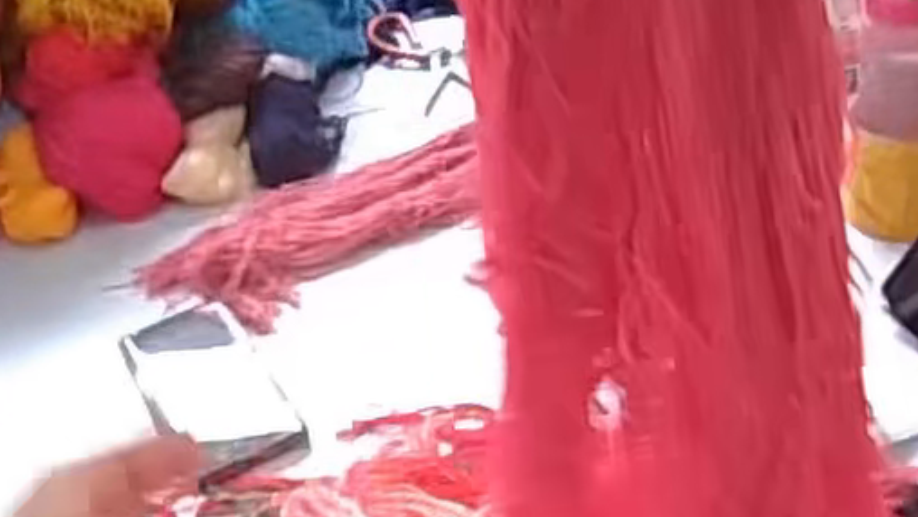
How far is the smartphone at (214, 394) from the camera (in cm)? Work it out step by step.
Edge pixels: (170, 313), (246, 472)
True size across the view ≈ 11.2 cm
Size in the image = √((246 - 170)² + (472 - 313)²) = 176 px
Focal length ≈ 1250 px
Depth = focal length · true size / size in the image = 1250 · 11.2 / 176 = 79.5 cm
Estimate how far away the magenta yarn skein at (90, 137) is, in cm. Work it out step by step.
Edge pixels: (104, 42), (104, 219)
True size across the view ≈ 14.1 cm
Size in the image = 219 - 42 = 177 px
Depth = focal length · true size / size in the image = 1250 · 14.1 / 177 = 99.6 cm
